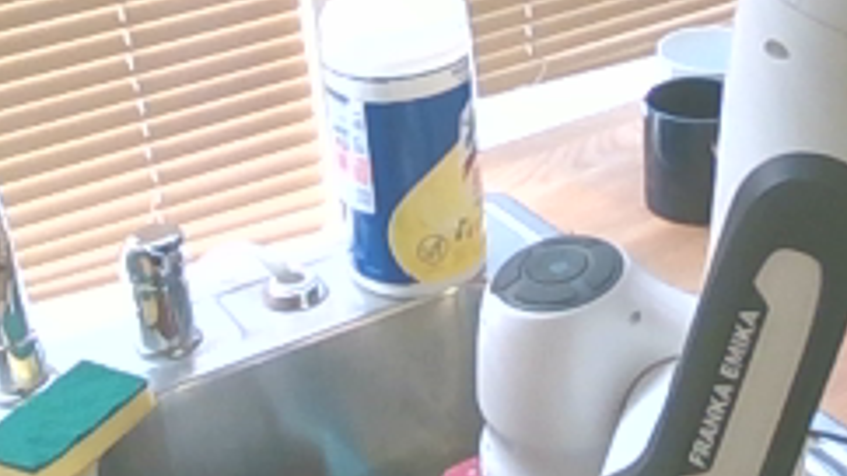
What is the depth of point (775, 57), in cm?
53.4
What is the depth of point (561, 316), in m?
0.680
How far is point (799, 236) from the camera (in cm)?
53.2
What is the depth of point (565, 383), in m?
0.693
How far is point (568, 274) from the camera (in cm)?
70.1
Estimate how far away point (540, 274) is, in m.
0.706
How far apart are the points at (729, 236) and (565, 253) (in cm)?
19.0
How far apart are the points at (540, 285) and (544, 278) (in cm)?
0.6
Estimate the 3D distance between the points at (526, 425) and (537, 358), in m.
0.043
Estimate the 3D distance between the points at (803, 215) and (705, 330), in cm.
6.3
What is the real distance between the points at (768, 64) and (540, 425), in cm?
26.2
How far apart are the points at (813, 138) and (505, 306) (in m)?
0.219
